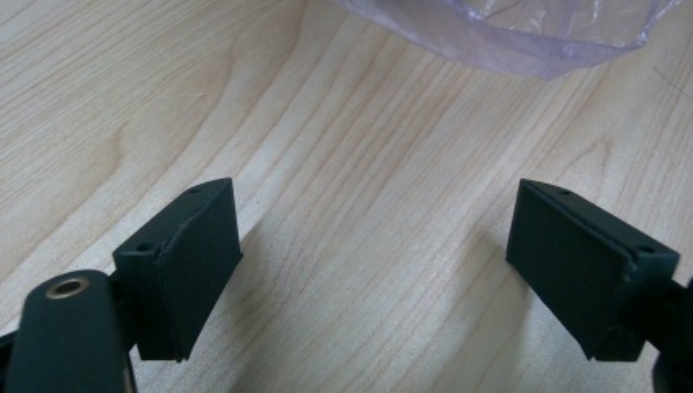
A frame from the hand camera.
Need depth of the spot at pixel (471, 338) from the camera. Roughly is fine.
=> Looks like 9 centimetres.
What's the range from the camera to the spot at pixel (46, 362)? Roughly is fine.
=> I'd say 5 centimetres.
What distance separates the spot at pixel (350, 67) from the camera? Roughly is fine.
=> Depth: 13 centimetres.
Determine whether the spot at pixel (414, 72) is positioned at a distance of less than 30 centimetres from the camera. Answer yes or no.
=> Yes.
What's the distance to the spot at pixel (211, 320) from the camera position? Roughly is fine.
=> Roughly 9 centimetres.
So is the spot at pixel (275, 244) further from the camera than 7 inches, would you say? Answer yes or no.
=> No.
